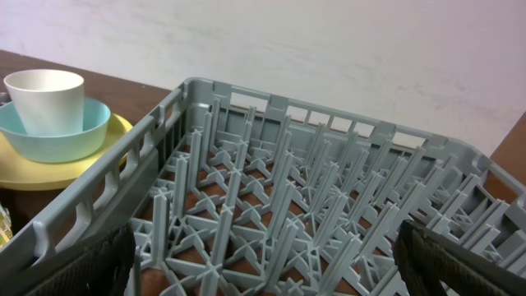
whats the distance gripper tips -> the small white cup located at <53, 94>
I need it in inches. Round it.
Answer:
13 inches
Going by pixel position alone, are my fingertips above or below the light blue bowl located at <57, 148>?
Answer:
Below
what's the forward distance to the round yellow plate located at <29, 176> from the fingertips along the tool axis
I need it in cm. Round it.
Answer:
18 centimeters
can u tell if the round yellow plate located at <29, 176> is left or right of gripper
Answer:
Left
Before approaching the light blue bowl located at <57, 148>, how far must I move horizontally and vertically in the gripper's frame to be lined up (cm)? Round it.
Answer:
24 centimeters to the left and 6 centimeters down
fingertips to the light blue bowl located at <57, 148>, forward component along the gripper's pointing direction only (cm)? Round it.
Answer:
20 centimeters
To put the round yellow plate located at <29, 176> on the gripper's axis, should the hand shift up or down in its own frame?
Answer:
Down
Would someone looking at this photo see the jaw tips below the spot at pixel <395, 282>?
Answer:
No
